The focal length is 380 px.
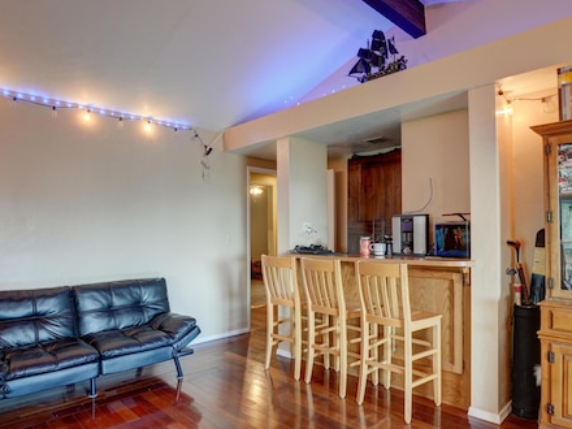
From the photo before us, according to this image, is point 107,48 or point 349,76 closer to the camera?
point 107,48

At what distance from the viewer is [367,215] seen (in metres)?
5.08

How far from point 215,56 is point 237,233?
228 centimetres

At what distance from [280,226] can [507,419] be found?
2658mm

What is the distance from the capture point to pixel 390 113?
3509 millimetres

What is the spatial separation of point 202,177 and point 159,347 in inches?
90.2

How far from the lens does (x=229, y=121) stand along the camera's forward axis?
483 centimetres

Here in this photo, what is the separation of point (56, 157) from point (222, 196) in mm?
1971

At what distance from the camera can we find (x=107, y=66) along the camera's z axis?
345cm

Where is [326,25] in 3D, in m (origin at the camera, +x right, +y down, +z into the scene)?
(0.38, -1.80, 3.77)

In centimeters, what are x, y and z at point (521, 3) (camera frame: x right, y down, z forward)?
(185, -166, 321)

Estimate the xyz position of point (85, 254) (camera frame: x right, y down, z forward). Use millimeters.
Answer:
(-2075, 412, 3798)

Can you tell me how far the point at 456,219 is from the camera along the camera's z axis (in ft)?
11.9

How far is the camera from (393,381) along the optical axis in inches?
129

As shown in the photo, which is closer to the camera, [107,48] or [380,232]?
[107,48]

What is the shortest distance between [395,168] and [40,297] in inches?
159

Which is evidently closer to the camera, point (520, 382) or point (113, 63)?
point (520, 382)

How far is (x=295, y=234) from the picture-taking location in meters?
4.27

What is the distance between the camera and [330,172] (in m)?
5.72

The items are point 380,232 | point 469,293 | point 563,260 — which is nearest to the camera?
point 563,260

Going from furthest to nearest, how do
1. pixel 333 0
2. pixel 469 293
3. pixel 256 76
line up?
pixel 256 76, pixel 333 0, pixel 469 293

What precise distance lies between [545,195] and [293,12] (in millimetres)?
2489

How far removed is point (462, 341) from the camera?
293 centimetres
